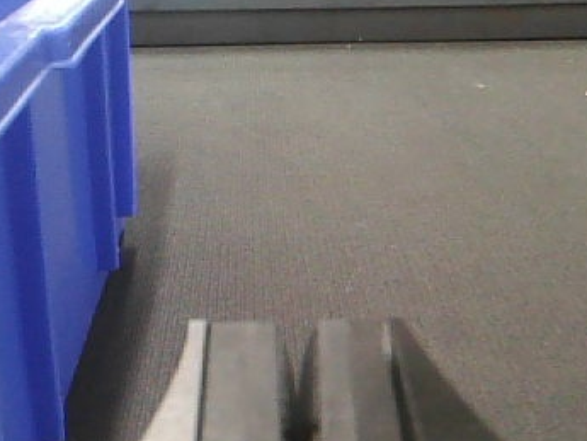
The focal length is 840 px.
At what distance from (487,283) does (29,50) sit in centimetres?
28.5

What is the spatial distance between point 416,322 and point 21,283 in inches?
8.19

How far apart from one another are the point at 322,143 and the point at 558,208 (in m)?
0.19

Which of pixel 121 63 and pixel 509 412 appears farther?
pixel 121 63

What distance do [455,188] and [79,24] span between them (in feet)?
1.11

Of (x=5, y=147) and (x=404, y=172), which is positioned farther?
(x=404, y=172)

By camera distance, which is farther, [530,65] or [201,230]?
[530,65]

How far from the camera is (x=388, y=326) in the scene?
11.1 cm

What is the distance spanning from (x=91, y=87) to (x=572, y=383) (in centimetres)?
24.7

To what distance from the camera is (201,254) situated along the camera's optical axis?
1.600 feet

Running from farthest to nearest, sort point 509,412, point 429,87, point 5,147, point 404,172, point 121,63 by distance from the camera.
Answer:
point 429,87 → point 404,172 → point 121,63 → point 509,412 → point 5,147

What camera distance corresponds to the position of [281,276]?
0.46 meters

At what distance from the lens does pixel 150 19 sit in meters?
0.91

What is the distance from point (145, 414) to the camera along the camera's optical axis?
1.162 feet

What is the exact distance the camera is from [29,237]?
271mm

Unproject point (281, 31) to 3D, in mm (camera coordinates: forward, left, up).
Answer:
(931, 13, 213)

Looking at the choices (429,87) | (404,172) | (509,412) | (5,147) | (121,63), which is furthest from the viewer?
(429,87)

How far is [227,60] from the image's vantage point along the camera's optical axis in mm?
884

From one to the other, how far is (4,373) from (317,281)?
0.718 ft

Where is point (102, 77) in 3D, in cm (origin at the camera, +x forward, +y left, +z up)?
(38.0, 8.7, 6.5)

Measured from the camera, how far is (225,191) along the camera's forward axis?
572 millimetres

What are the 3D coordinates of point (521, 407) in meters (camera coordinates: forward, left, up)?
(0.358, -0.094, -0.077)

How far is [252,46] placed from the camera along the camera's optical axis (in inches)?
36.65
